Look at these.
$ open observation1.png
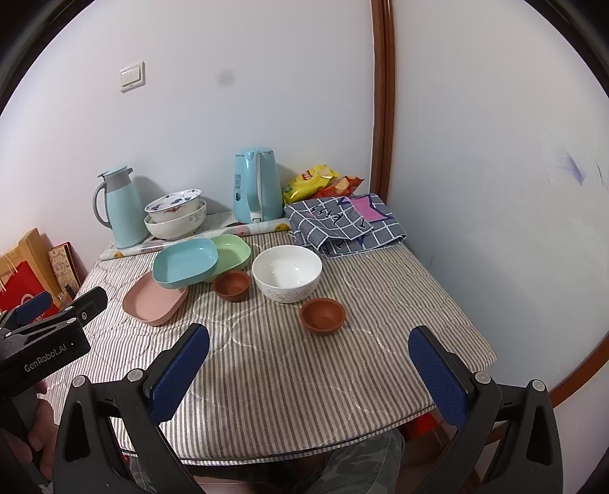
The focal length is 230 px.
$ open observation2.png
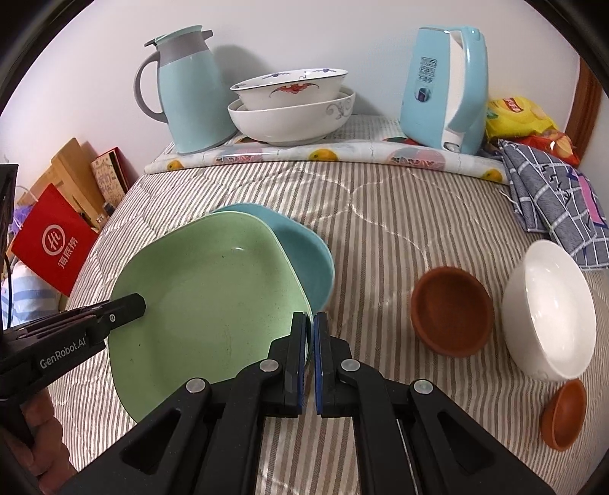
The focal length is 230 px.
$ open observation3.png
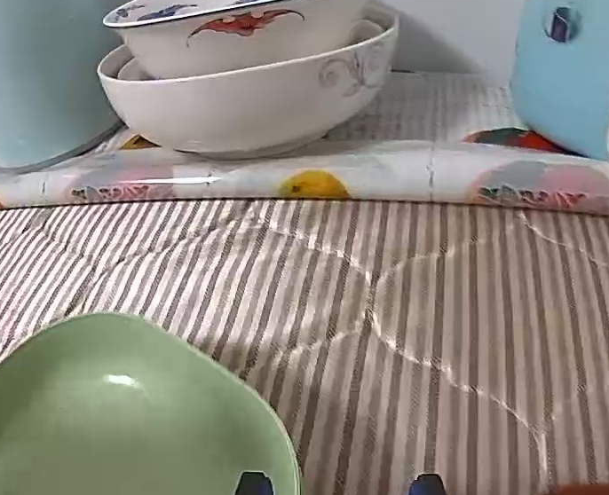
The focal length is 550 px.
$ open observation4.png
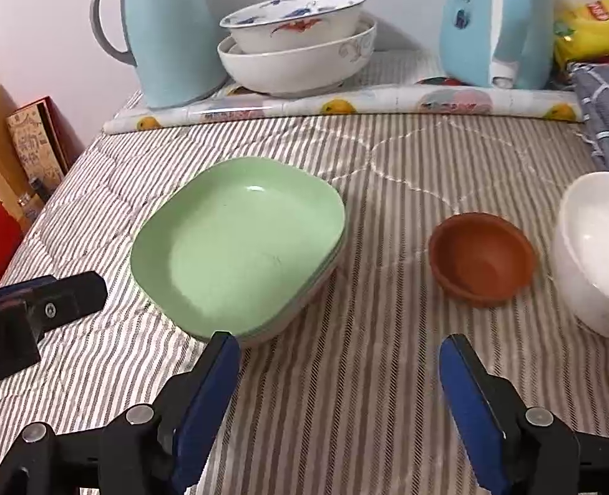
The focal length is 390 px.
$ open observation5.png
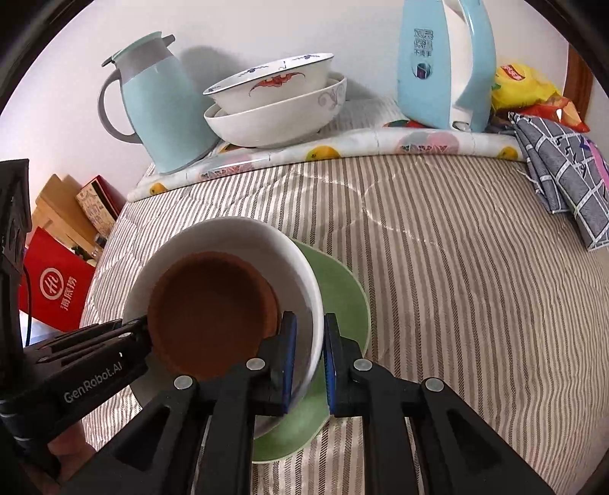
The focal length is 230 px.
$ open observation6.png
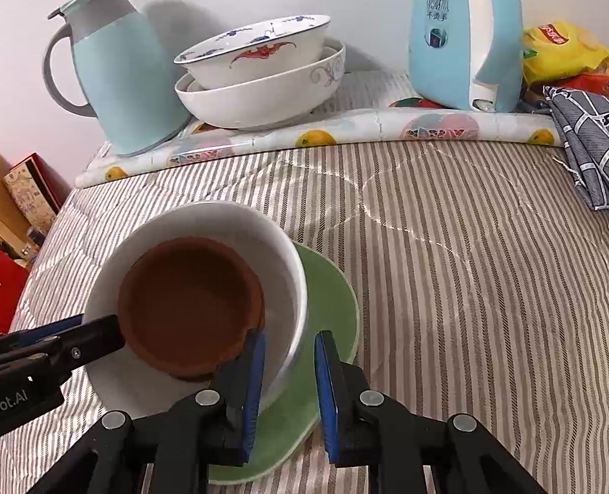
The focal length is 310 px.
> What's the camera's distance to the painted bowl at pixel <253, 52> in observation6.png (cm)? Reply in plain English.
Along the camera's viewing axis, the painted bowl at pixel <253, 52> in observation6.png is 23 cm out.
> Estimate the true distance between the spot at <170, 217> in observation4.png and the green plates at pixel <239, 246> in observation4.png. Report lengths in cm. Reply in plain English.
From the spot at <170, 217> in observation4.png to the green plates at pixel <239, 246> in observation4.png it is 6 cm.
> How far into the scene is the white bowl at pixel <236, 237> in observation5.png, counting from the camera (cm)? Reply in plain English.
The white bowl at pixel <236, 237> in observation5.png appears at a camera distance of 13 cm.
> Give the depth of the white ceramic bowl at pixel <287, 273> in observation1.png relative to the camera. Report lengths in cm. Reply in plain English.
The distance between the lens and the white ceramic bowl at pixel <287, 273> in observation1.png is 45 cm.
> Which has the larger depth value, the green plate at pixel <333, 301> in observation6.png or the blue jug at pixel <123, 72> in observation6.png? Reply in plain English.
Depth comparison of the green plate at pixel <333, 301> in observation6.png and the blue jug at pixel <123, 72> in observation6.png: the farther is the blue jug.
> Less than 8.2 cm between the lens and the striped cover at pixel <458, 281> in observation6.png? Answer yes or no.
no
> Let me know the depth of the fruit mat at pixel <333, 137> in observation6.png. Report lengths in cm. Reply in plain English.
The image puts the fruit mat at pixel <333, 137> in observation6.png at a depth of 28 cm.
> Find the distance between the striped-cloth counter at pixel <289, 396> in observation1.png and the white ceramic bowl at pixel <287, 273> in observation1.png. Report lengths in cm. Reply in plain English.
The real-world distance between the striped-cloth counter at pixel <289, 396> in observation1.png and the white ceramic bowl at pixel <287, 273> in observation1.png is approximately 23 cm.
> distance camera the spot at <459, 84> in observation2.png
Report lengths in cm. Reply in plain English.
The distance between the lens and the spot at <459, 84> in observation2.png is 18 cm.
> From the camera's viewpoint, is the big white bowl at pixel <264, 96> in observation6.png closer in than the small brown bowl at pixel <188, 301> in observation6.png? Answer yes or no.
no
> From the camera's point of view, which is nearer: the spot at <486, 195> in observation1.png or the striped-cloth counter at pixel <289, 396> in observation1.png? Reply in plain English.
In the depth comparison of the spot at <486, 195> in observation1.png and the striped-cloth counter at pixel <289, 396> in observation1.png, the closer one is the striped-cloth counter at pixel <289, 396> in observation1.png.
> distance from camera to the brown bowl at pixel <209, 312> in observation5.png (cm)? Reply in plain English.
Looking through the camera, the brown bowl at pixel <209, 312> in observation5.png is about 12 cm away.
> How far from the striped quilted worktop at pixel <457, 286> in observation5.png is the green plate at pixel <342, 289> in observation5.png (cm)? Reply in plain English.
Measured point to point, the green plate at pixel <342, 289> in observation5.png and the striped quilted worktop at pixel <457, 286> in observation5.png are 10 cm apart.
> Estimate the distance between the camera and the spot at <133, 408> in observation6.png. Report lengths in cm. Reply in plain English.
The image puts the spot at <133, 408> in observation6.png at a depth of 12 cm.
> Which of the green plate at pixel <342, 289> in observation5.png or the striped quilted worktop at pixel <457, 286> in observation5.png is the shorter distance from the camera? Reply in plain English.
For the green plate at pixel <342, 289> in observation5.png versus the striped quilted worktop at pixel <457, 286> in observation5.png, closer to the camera is the green plate.
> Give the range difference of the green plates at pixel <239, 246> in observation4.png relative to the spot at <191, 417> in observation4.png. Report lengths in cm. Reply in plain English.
How much farther the green plates at pixel <239, 246> in observation4.png is than the spot at <191, 417> in observation4.png from the camera: 20 cm.
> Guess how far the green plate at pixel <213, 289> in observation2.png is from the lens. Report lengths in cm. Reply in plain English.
Judging by eye, the green plate at pixel <213, 289> in observation2.png is 16 cm from the camera.
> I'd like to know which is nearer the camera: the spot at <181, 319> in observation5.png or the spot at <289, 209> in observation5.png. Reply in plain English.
Of the spot at <181, 319> in observation5.png and the spot at <289, 209> in observation5.png, the one in front from the camera's view is the spot at <181, 319> in observation5.png.
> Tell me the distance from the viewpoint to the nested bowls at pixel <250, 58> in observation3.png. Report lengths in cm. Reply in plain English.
The camera depth at the nested bowls at pixel <250, 58> in observation3.png is 28 cm.
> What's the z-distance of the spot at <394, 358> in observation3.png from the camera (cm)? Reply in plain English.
Relative to the camera, the spot at <394, 358> in observation3.png sits at a depth of 22 cm.
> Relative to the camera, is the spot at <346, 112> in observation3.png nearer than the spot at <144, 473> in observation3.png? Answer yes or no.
no
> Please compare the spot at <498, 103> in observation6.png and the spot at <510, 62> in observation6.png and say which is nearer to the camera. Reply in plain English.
Of the spot at <510, 62> in observation6.png and the spot at <498, 103> in observation6.png, the one nearer the lens is the spot at <510, 62> in observation6.png.
